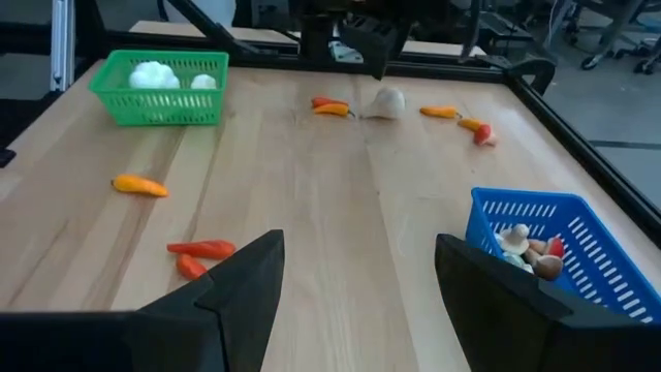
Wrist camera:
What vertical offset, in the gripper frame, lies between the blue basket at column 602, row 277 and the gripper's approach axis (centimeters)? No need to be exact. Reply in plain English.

Shift 12 centimetres down to line up.

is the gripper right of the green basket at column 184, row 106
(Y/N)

Y

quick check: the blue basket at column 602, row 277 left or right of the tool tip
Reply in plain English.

Pretty sure it's right.

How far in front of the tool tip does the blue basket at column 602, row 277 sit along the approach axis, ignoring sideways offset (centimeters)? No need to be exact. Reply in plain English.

Roughly 14 centimetres ahead of the tips.

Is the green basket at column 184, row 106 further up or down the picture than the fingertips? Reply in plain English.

The green basket at column 184, row 106 is further up in the picture.

